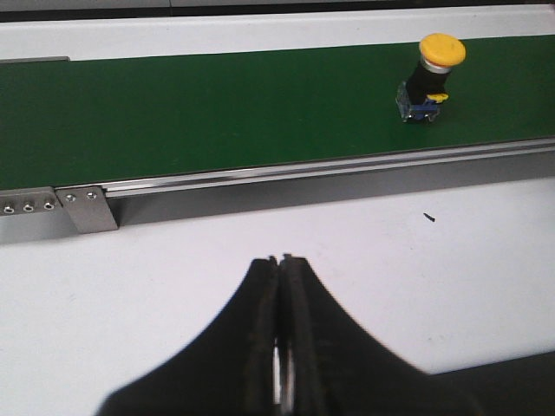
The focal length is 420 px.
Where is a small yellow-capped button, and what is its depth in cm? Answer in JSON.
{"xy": [442, 49], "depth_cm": 35.0}
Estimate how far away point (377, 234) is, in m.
0.413
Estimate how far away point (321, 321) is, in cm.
8.3
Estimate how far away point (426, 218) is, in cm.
42.8
